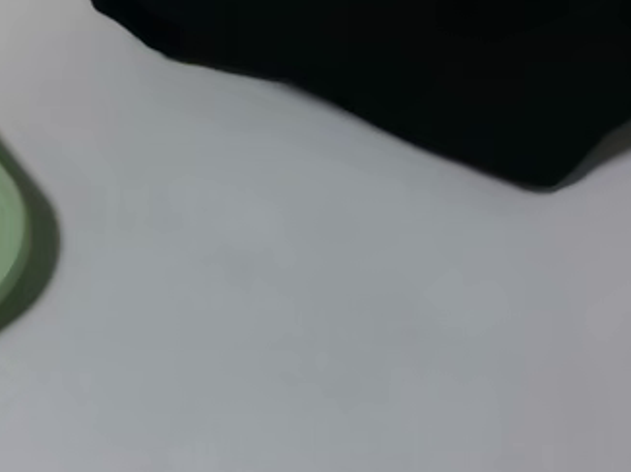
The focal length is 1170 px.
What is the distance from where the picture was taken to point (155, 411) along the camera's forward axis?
368 millimetres

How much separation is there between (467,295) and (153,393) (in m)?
0.104

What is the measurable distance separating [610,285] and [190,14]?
0.157m

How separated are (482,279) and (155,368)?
10.8cm

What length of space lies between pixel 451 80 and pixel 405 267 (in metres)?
0.061

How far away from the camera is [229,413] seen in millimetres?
365

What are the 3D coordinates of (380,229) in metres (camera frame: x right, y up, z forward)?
(0.021, 0.002, 0.386)

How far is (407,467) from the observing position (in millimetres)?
350

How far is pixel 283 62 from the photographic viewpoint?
38.8cm

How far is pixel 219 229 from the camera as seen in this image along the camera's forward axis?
1.294 feet

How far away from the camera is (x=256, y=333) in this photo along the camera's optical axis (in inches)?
14.78

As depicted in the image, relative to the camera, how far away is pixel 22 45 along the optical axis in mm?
440

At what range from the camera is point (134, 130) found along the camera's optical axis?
417 millimetres

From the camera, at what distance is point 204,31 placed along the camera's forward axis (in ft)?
1.267

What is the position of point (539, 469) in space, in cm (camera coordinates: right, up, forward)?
(6.5, -6.8, 34.5)

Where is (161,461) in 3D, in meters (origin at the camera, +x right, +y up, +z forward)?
(-0.048, -0.070, 0.361)

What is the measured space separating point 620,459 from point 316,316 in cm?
10.1

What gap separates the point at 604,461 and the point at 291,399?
0.310 feet
